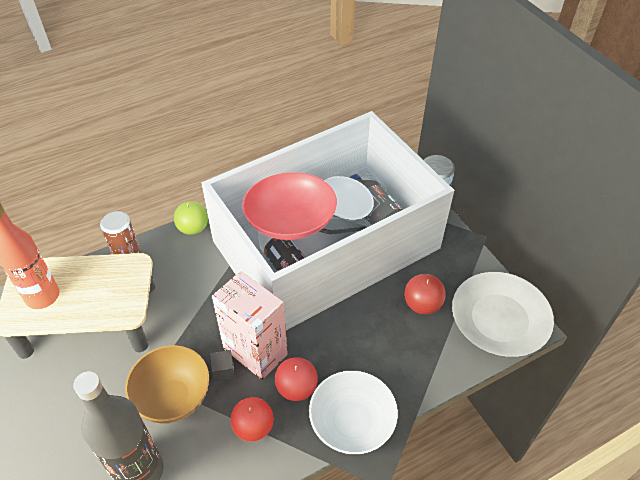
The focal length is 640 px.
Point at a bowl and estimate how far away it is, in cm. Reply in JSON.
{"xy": [353, 412], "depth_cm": 107.1}
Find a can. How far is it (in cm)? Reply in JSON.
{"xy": [119, 233], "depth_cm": 115.4}
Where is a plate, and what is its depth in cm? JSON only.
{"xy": [503, 314], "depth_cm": 119.4}
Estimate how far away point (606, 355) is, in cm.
198.4
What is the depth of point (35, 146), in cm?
256.6
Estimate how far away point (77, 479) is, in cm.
100.4
